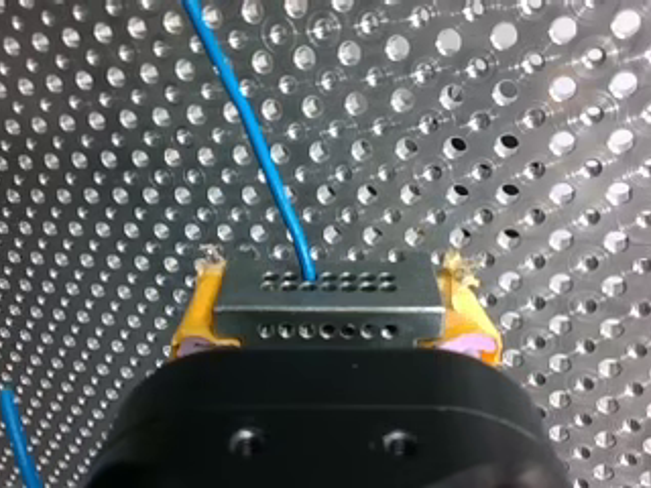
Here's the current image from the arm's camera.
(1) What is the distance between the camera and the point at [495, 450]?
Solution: ~7 cm
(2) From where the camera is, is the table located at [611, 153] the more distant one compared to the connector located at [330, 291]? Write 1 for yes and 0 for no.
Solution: 1
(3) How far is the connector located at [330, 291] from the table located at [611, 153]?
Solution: ~15 cm
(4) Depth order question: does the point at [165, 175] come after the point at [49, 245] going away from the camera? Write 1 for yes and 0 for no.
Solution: 0
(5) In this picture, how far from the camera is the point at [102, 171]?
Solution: ~32 cm
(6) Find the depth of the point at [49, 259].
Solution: ~37 cm
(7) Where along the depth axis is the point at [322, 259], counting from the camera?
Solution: ~29 cm
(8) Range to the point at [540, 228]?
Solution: ~25 cm
